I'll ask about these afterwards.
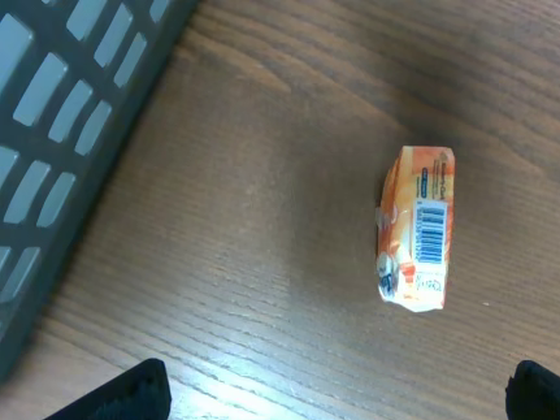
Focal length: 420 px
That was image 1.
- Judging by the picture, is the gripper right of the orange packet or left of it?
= left
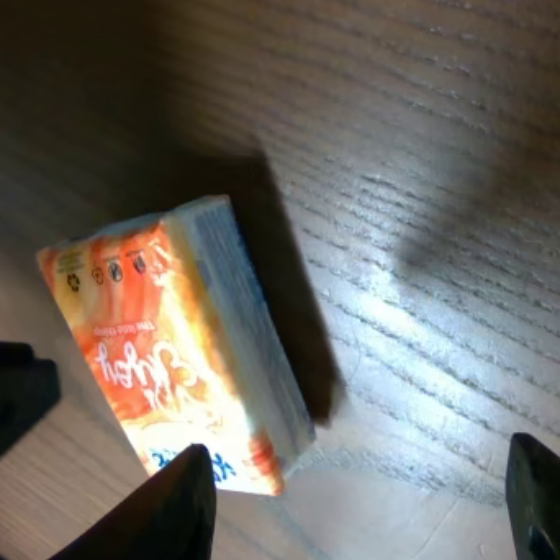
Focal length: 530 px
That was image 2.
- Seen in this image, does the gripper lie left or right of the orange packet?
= right
